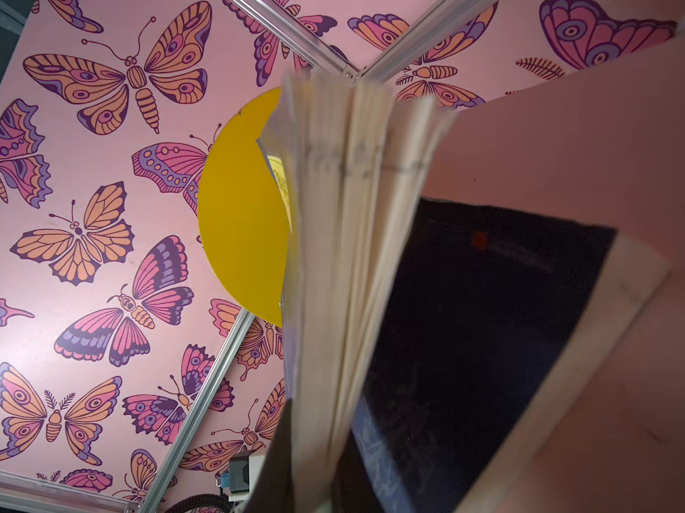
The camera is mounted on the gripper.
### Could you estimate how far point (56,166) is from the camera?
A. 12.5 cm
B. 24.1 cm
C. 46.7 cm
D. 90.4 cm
C.

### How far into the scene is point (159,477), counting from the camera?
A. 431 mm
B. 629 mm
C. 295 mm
B.

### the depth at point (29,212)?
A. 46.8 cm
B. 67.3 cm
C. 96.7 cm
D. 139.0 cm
A.

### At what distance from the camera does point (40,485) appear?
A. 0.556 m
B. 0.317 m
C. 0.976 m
A.

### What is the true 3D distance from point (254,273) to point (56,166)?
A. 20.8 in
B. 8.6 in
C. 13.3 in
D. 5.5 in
A.

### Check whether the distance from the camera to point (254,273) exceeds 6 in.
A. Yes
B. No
A.

